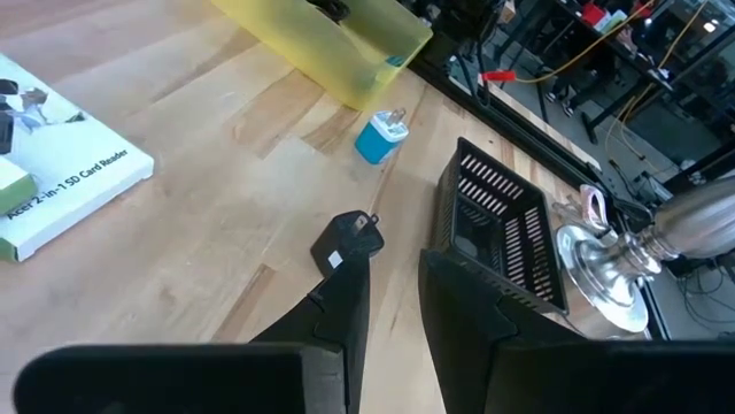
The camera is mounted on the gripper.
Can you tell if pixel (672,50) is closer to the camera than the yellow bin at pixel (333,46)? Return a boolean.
false
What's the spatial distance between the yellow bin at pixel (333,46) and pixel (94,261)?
277 millimetres
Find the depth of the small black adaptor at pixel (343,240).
238 millimetres
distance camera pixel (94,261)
192 millimetres
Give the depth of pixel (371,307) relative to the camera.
262 millimetres
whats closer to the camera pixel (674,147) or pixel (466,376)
pixel (466,376)
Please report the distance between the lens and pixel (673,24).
3306 millimetres
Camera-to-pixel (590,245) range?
400 millimetres
